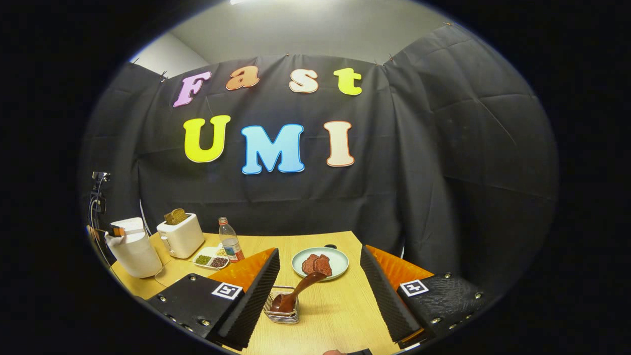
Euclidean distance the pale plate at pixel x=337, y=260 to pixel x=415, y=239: 20.5 inches
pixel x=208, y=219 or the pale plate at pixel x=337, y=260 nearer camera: The pale plate at pixel x=337, y=260
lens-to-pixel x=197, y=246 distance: 20.7 inches
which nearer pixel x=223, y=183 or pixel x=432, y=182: Pixel x=432, y=182
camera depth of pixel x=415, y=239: 27.8 inches
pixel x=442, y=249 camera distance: 22.0 inches
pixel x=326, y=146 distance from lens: 34.8 inches
